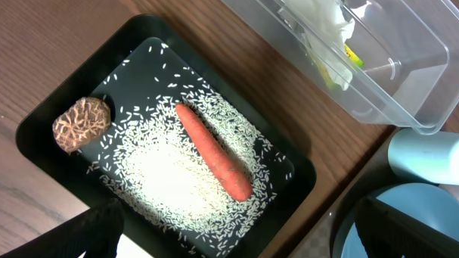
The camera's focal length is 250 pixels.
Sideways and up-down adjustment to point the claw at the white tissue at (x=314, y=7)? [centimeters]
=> Roughly 8.8 cm to the right and 6.9 cm up.
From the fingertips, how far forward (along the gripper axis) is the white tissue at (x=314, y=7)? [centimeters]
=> That'd be 24.7 cm.
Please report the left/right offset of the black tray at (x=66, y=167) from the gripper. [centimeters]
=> About 18.7 cm to the left.
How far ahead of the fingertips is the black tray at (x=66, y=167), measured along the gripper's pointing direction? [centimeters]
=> Something like 14.4 cm.
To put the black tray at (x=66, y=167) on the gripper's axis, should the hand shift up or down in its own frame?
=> In the gripper's own frame, pointing straight at the black tray at (x=66, y=167) requires the gripper to move down.
